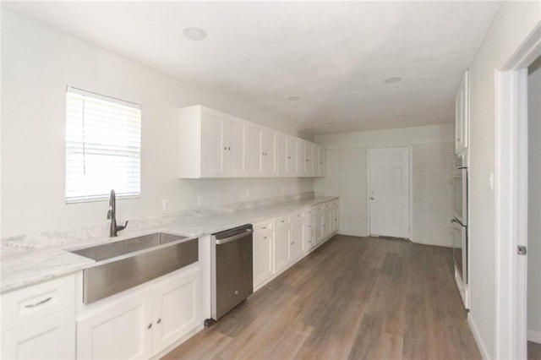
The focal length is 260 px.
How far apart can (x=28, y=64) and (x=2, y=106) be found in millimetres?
347

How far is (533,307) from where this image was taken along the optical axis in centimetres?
219

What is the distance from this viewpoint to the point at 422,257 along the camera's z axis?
4.50 m

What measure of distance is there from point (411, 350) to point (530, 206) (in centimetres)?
152

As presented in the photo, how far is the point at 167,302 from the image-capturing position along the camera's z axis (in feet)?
6.73

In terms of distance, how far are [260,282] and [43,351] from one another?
2.13 m

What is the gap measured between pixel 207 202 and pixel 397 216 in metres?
4.36

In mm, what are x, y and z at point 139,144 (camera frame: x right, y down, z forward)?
(-1281, -352, 2561)

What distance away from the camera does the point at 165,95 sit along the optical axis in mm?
2797

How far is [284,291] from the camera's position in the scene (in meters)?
3.13

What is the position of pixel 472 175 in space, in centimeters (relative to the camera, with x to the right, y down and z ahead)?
(185, -4, 239)

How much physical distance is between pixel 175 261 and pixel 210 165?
1184 millimetres

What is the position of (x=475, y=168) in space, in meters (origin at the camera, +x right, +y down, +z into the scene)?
(1.79, -0.10, 2.28)

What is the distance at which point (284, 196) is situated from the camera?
516cm

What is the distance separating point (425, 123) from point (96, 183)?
5582 millimetres

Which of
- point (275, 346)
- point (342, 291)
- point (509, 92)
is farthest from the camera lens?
point (342, 291)

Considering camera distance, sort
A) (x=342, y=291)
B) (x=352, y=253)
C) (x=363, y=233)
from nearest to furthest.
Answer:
(x=342, y=291) → (x=352, y=253) → (x=363, y=233)

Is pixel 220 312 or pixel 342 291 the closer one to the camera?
pixel 220 312

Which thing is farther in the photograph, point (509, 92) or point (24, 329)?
point (509, 92)

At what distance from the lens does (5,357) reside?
1.26m

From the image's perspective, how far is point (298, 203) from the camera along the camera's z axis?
16.3ft

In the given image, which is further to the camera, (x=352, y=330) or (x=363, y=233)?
(x=363, y=233)

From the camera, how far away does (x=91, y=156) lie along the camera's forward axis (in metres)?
2.21
